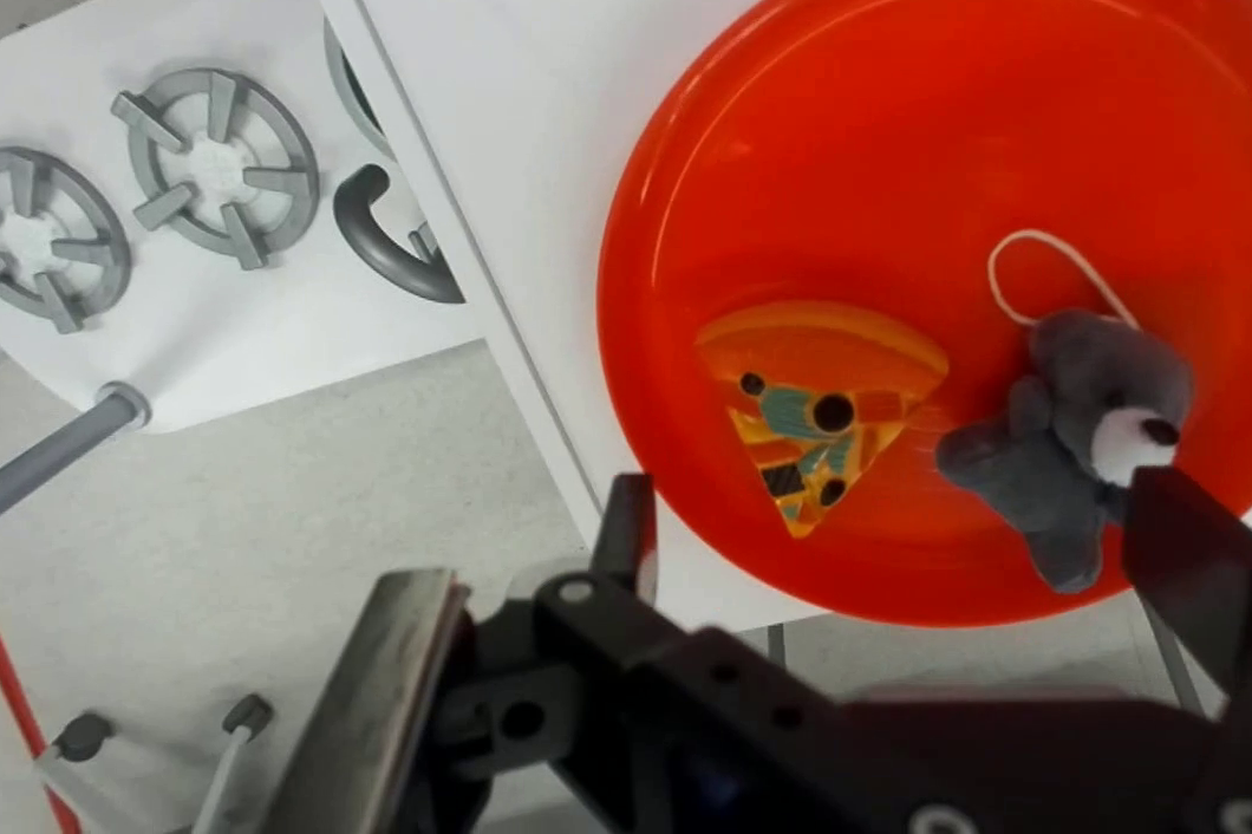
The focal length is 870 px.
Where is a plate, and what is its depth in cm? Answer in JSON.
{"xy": [899, 121], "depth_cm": 21.0}
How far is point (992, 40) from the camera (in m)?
0.200
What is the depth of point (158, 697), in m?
1.579
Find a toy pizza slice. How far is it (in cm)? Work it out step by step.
Position in the image: (826, 371)
Endpoints: (741, 438), (925, 337)
Size in pixels = √((925 − 741)² + (438 − 337)²) = 210 px
Actual size ≈ 5.6 cm
Distance from the camera = focal length × actual size ÷ size in pixels = 870 × 5.6 ÷ 210 = 23.2 cm
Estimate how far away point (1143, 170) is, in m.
0.208
